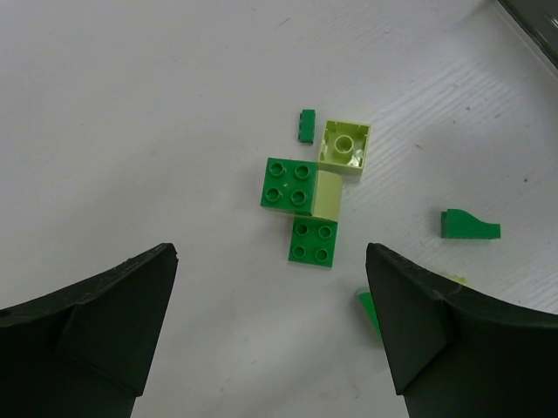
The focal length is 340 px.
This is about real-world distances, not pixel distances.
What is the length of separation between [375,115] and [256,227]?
0.122m

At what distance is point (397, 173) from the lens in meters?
0.245

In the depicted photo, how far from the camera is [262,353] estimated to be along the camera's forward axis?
24.7 centimetres

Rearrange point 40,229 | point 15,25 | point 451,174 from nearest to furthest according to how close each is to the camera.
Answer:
point 451,174
point 40,229
point 15,25

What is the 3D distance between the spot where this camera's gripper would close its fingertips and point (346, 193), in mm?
118

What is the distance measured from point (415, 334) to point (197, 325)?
0.200m

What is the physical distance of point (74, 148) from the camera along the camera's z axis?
0.979 feet

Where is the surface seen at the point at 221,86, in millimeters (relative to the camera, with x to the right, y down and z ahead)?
(-50, -105, 279)

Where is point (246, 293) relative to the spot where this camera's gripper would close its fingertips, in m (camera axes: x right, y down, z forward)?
(-0.020, 0.043, 0.105)

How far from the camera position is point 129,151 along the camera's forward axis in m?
0.287

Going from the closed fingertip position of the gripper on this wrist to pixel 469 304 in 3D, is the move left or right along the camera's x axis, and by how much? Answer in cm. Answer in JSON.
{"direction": "right", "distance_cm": 5.0}

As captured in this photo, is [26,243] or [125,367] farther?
[26,243]

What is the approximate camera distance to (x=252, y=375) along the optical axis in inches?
9.72

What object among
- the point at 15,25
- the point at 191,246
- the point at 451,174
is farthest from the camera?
the point at 15,25

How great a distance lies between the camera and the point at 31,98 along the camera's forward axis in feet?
1.029

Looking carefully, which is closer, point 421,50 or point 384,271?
point 384,271

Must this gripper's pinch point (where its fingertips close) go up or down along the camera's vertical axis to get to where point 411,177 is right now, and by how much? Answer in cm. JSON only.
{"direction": "up", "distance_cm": 4.2}

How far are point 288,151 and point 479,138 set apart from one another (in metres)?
0.137

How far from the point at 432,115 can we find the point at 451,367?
0.700 ft

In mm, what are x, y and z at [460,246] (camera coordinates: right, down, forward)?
(123, 22, 232)

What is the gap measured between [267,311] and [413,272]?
0.163 meters

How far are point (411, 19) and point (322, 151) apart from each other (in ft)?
0.424

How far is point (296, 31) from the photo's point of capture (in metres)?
0.273

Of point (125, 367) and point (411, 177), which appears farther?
point (411, 177)

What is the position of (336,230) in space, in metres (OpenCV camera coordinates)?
(0.040, 0.012, 0.248)

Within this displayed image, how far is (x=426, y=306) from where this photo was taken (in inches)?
3.39

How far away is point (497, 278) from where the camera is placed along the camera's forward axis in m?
0.225
